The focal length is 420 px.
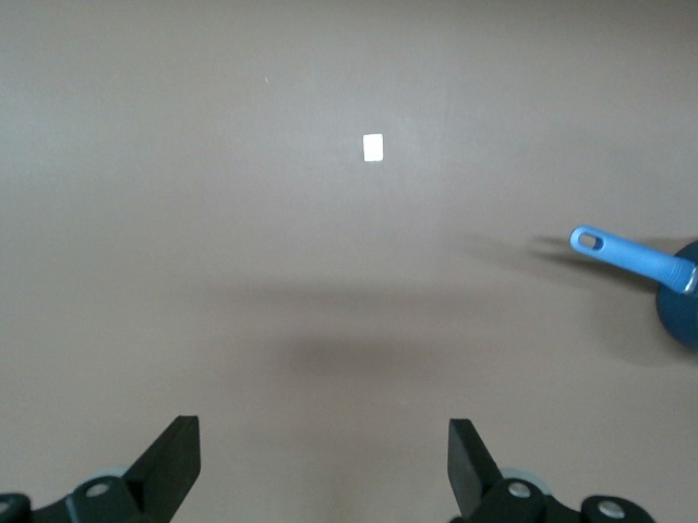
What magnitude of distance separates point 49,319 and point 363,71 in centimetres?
55.6

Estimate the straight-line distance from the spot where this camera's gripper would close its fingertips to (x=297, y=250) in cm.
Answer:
42.1

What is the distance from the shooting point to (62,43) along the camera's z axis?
21.30 inches

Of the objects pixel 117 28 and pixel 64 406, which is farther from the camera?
pixel 64 406

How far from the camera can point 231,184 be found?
56.1cm

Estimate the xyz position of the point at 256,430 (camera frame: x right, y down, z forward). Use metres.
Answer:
(-0.139, 0.240, 0.614)

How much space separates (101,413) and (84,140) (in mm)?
392

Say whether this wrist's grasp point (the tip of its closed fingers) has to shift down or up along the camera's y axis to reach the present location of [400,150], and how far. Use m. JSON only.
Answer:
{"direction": "up", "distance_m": 0.211}

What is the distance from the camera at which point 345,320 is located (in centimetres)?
58.4

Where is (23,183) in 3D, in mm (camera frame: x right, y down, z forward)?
(-448, -113, 571)

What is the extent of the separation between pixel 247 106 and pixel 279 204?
0.13 metres

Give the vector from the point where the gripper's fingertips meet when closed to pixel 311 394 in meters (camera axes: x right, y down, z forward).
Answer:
(-0.048, 0.121, 0.438)

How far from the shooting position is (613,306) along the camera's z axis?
56.8 cm

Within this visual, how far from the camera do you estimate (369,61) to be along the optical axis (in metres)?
0.53

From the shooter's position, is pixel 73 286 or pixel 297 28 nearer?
pixel 297 28

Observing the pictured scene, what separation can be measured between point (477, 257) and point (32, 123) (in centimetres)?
61.9

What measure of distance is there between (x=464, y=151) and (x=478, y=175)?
0.04 m

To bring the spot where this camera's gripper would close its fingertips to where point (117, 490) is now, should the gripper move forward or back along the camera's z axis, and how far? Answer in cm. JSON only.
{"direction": "back", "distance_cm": 6.1}

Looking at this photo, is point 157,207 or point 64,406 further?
point 64,406

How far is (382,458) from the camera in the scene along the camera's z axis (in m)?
0.61

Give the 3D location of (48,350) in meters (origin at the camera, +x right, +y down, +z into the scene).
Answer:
(-0.441, 0.122, 0.607)

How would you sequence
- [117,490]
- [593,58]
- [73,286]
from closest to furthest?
[117,490], [593,58], [73,286]

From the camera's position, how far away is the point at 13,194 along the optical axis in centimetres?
57.3

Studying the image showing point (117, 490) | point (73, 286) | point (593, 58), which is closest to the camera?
point (117, 490)

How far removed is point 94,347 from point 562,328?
2.164 ft

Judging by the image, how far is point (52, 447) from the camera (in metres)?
0.63

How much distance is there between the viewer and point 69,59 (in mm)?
544
